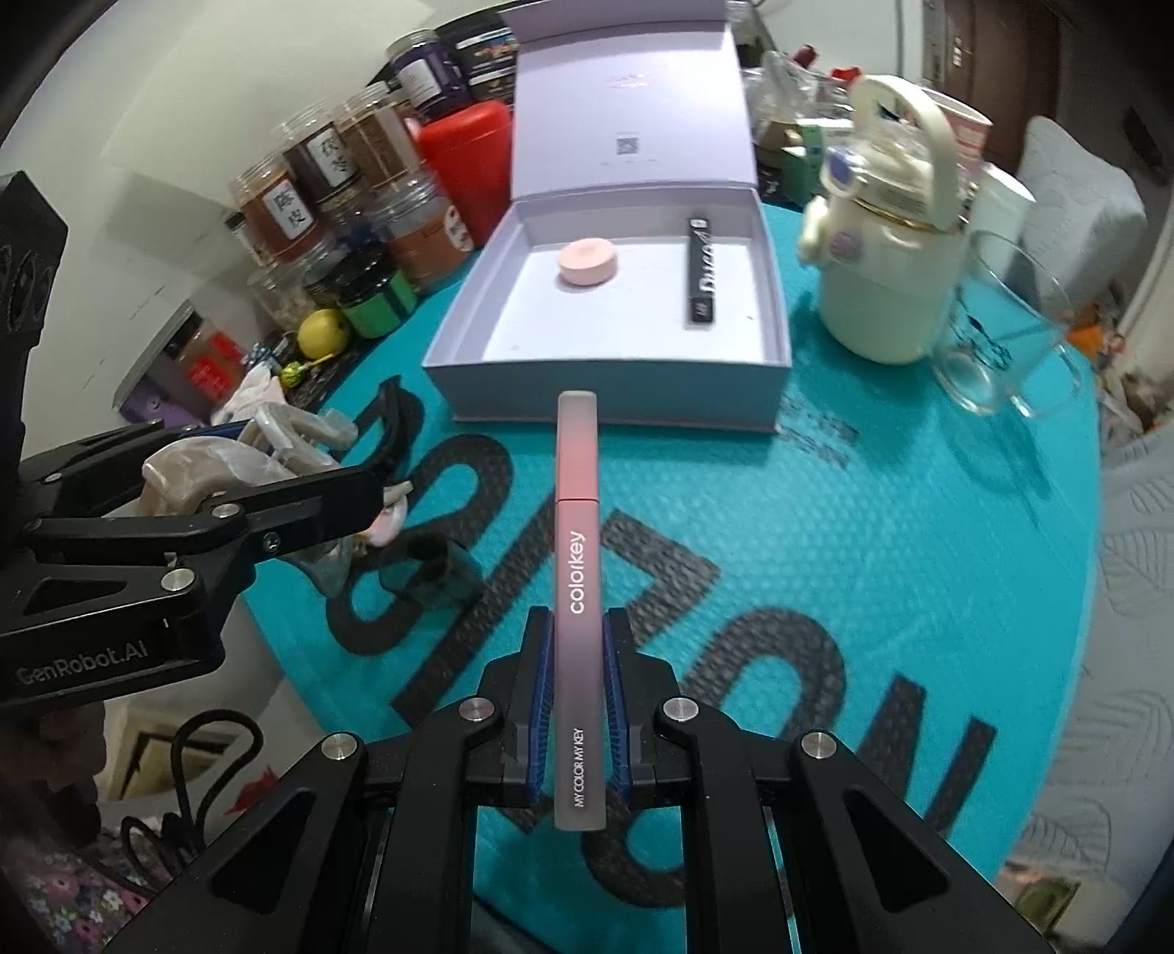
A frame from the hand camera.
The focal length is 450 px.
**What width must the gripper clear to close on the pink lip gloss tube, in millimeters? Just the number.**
13

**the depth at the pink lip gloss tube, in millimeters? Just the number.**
123

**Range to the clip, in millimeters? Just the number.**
82

